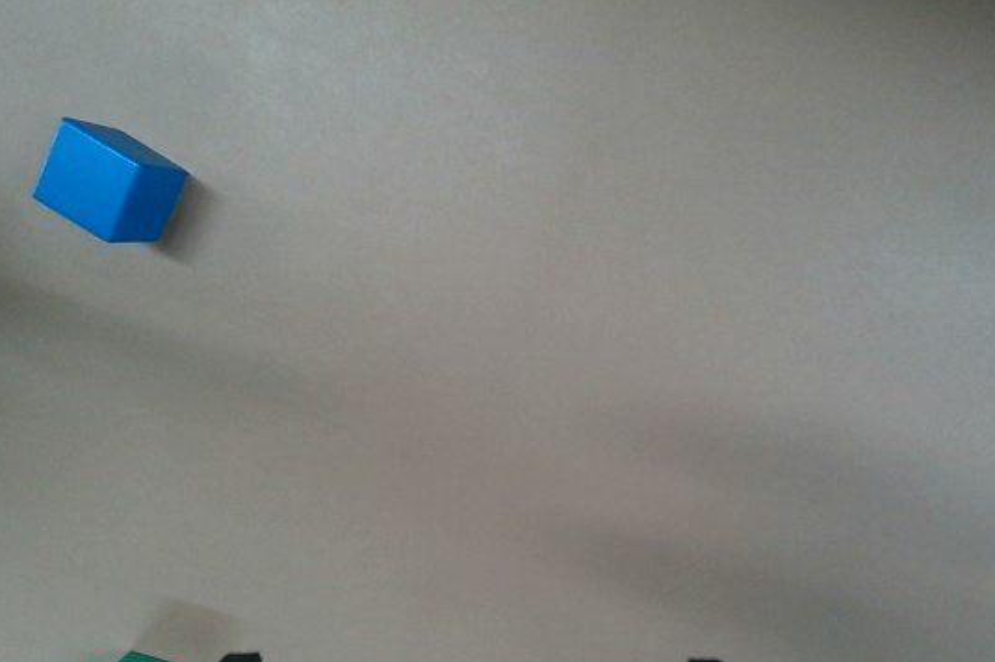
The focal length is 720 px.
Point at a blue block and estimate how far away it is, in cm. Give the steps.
Location: (106, 180)
Endpoints: (85, 228), (131, 137)
Apparent size = √((131 - 85)² + (228 - 137)²) = 102 px
Actual size ≈ 6.0 cm
Depth = focal length × actual size / apparent size = 720 × 6.0 / 102 = 42.4 cm
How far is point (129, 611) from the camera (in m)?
0.52
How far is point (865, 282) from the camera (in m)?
0.43
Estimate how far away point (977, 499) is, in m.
0.45
